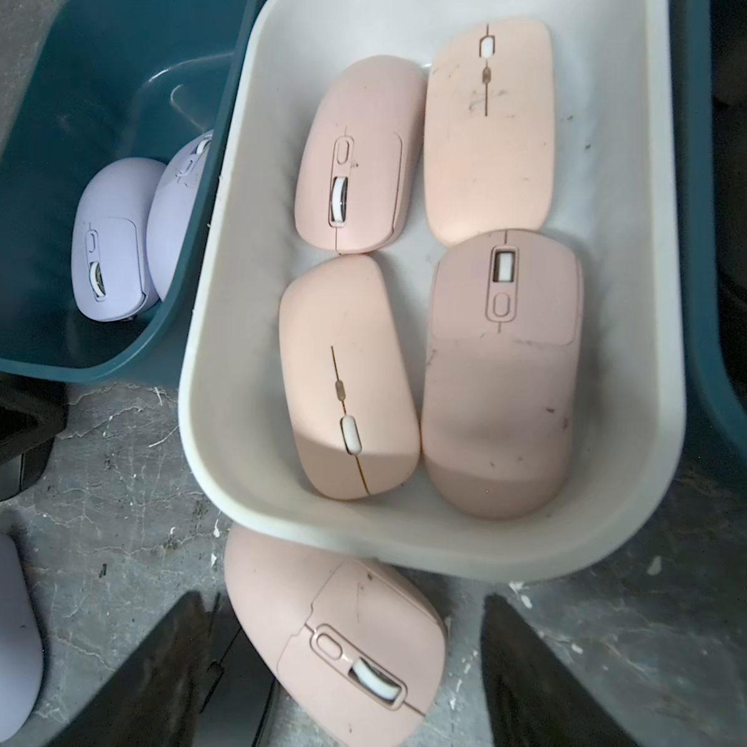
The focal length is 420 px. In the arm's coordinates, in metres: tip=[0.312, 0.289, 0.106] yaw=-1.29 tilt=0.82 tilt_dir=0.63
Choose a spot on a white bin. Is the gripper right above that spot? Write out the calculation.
White bin: pixel (400, 540)
Spot straight below the gripper: (423, 565)
Offset right in the image ~ 0.005 m, ignoring height (the point only appears left of the landing spot because of the viewpoint)
Offset up in the image ~ 0.012 m
Image right, in the arm's axes = (cos(yaw), sin(yaw)) = (cos(-1.29), sin(-1.29)) = (0.277, -0.961)
Image up, in the arm's axes = (-sin(yaw), cos(yaw)) = (0.961, 0.277)
Move = offset right * image right + offset up * image up = 0.005 * (0.277, -0.961) + 0.012 * (0.961, 0.277) = (0.013, -0.001) m
New position = tip + move = (0.312, 0.289) + (0.013, -0.001) = (0.325, 0.288) m
Distance to move = sqrt(0.013**2 + (-0.001)**2) = 0.013 m
Lined up (within 0.02 m)? 0.013 < 0.02, so yes
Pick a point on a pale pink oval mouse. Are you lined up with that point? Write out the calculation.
Pale pink oval mouse: pixel (504, 328)
Spot straight below the gripper: (423, 565)
Offset right in the image ~ 0.041 m
Offset up in the image ~ 0.081 m
Image right, in the arm's axes = (cos(yaw), sin(yaw)) = (cos(-1.29), sin(-1.29)) = (0.277, -0.961)
Image up, in the arm's axes = (-sin(yaw), cos(yaw)) = (0.961, 0.277)
Move = offset right * image right + offset up * image up = 0.041 * (0.277, -0.961) + 0.081 * (0.961, 0.277) = (0.089, -0.017) m
New position = tip + move = (0.312, 0.289) + (0.089, -0.017) = (0.401, 0.272) m
Distance to move = sqrt(0.089**2 + (-0.017)**2) = 0.091 m
Lined up (within 0.02 m)? 0.091 >= 0.02, so no
